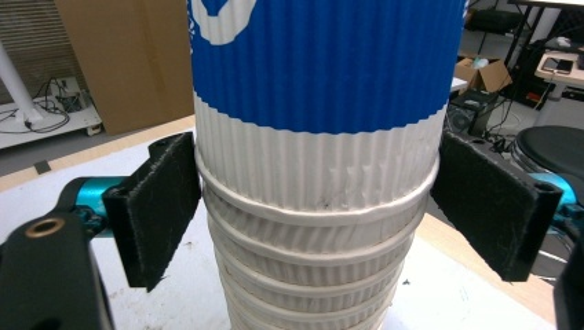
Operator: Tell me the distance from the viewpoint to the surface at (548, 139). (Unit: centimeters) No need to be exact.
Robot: ~88 centimeters
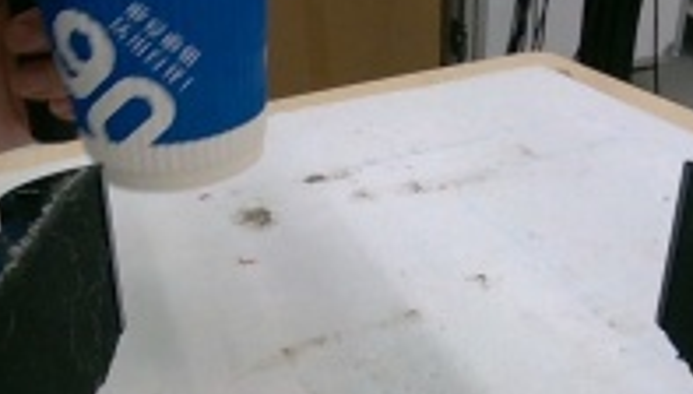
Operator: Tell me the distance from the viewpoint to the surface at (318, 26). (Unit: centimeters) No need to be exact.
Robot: ~205 centimeters
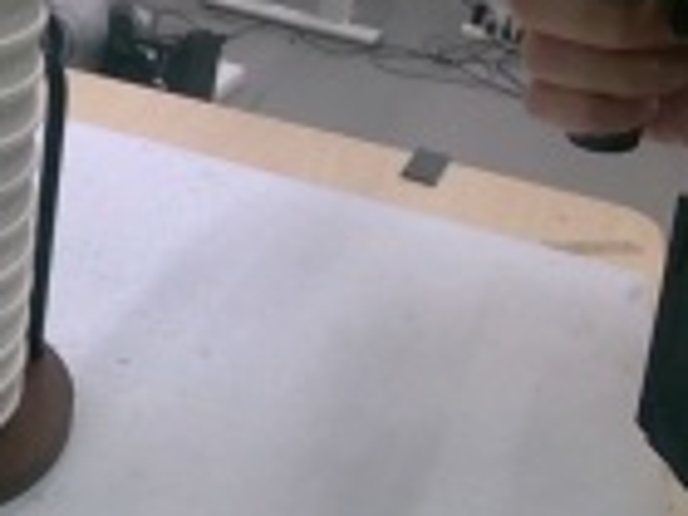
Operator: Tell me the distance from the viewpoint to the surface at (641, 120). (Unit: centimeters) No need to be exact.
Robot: ~39 centimeters
